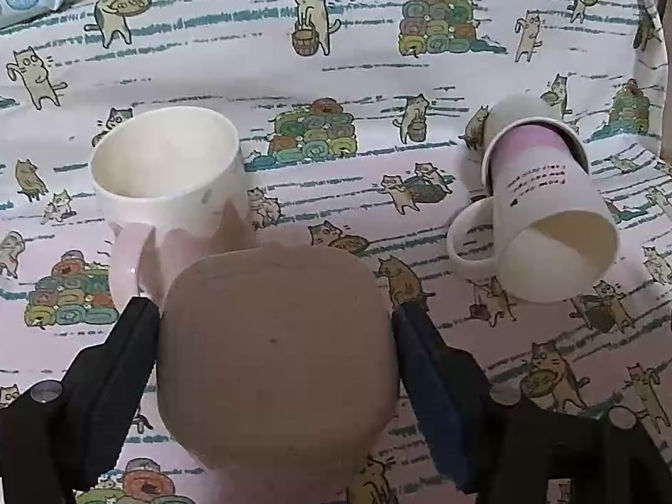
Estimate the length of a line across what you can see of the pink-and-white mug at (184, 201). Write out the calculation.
Real size ≈ 7.4 cm
Opposite edges: (103, 215), (245, 192)
Size in pixels = √((245 - 103)² + (215 - 192)²) = 144 px
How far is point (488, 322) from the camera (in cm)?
22.9
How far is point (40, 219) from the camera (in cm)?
31.3
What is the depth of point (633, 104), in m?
0.37
